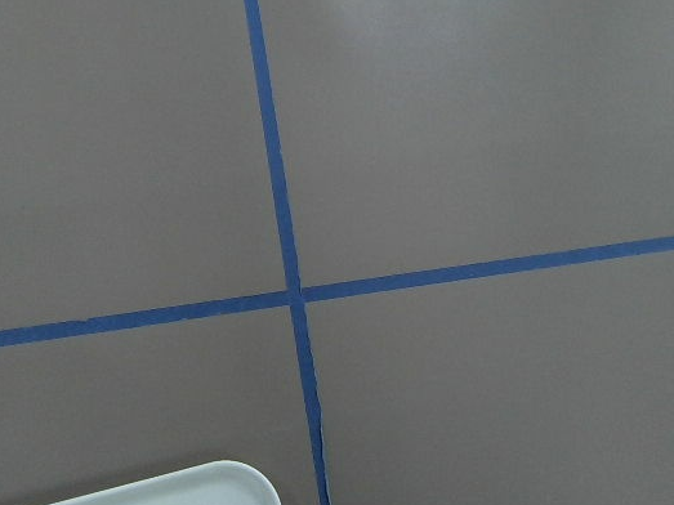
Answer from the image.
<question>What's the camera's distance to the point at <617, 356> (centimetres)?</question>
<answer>It's roughly 41.0 centimetres from the lens.</answer>
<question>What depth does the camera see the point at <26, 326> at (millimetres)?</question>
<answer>364 millimetres.</answer>
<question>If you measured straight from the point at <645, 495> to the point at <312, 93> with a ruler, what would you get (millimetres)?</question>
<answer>About 349 millimetres.</answer>
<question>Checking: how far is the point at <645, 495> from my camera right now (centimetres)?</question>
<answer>Estimated at 39.0 centimetres.</answer>
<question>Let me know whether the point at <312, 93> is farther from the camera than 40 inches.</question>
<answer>no</answer>
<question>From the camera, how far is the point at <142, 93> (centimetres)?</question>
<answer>It's about 40.9 centimetres away.</answer>
